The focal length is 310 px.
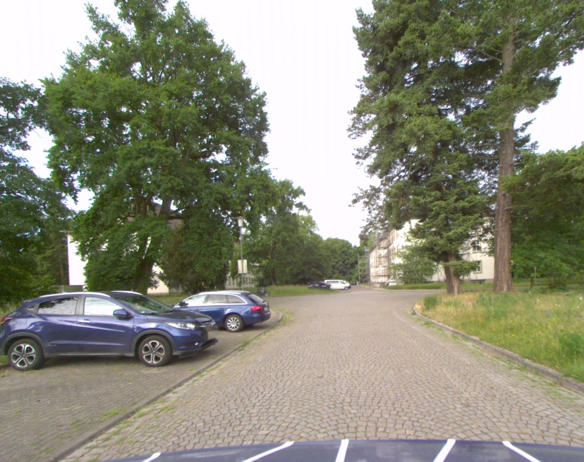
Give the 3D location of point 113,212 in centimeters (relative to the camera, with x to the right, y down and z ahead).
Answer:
(-1302, -110, 2708)

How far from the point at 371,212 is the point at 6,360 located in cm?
2119

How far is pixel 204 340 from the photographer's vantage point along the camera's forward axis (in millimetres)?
7084

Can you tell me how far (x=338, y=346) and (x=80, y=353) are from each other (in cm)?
553

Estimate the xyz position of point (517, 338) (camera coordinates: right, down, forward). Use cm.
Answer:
(525, 243, 623)

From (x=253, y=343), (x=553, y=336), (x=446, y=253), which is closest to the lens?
(x=553, y=336)

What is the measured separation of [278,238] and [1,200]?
141ft

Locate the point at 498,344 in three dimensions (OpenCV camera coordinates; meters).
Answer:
(4.80, 2.57, 6.30)

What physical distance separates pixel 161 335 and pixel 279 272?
54.8m

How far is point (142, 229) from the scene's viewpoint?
25.3m

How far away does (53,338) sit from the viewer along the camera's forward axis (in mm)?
7013

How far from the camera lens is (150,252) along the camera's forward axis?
81.5 feet

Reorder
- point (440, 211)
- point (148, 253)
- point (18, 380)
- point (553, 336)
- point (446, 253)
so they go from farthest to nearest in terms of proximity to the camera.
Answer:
point (148, 253), point (446, 253), point (440, 211), point (18, 380), point (553, 336)

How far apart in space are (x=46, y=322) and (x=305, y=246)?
56.5 m

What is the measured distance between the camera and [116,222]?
106 ft

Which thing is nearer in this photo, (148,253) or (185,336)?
(185,336)

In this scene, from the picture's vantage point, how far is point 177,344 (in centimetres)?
666

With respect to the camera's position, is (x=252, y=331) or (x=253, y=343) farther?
(x=252, y=331)

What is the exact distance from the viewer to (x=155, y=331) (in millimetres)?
6995

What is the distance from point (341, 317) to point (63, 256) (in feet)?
204

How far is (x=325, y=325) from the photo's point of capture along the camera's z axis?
12.1 metres

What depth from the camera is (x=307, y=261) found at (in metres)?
75.6
